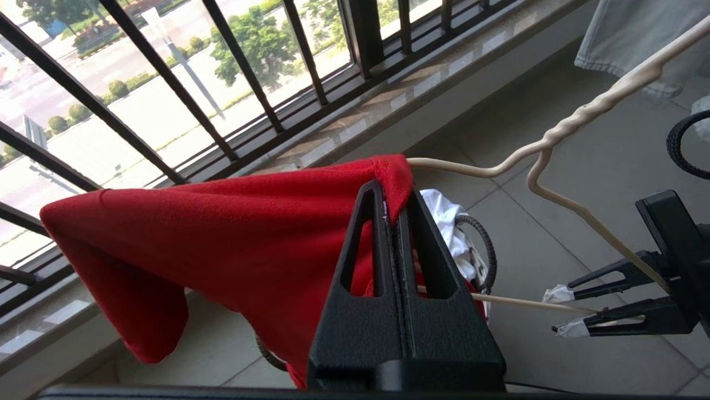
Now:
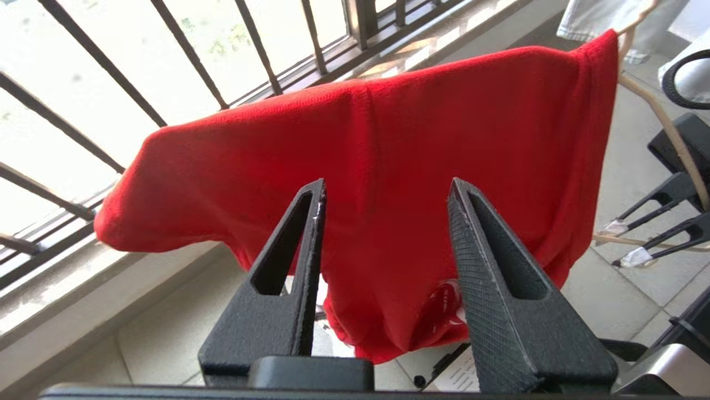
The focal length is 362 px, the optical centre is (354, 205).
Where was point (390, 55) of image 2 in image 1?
[396, 83]
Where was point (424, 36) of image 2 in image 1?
[433, 62]
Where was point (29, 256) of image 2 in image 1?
[25, 287]
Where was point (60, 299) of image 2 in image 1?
[55, 328]
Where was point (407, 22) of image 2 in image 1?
[414, 49]
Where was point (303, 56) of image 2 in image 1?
[304, 86]
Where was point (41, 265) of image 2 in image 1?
[38, 295]
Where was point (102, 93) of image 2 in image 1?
[94, 130]
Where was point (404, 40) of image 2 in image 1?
[411, 67]
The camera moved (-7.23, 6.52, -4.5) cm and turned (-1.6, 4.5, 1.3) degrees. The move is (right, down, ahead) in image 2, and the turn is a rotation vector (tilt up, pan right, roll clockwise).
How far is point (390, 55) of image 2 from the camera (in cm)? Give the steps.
Match in image 1: (396, 83)
Lens distortion: small
Without the rotation = (396, 83) rotated by (1.6, -4.5, -1.3) degrees = (365, 72)
Disparity in x = 365 - 390 = -25 px
Pixels from centre = 365 - 354 = 11 px
Depth = (focal length × move right - pixels from centre × move ahead) / disparity = (362 × (-7.23) - 11 × (-4.5)) / (-25) = (-2617.26 - (-49.5)) / (-25) = -2567.76 / (-25) = 102.7 cm
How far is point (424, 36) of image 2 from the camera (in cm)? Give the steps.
Match in image 1: (433, 62)
Lens distortion: small
Without the rotation = (433, 62) rotated by (1.6, -4.5, -1.3) degrees = (401, 51)
Disparity in x = 401 - 424 = -23 px
Pixels from centre = 401 - 354 = 47 px
Depth = (focal length × move right - pixels from centre × move ahead) / disparity = (362 × (-7.23) - 47 × (-4.5)) / (-23) = (-2617.26 - (-211.5)) / (-23) = -2405.76 / (-23) = 104.6 cm
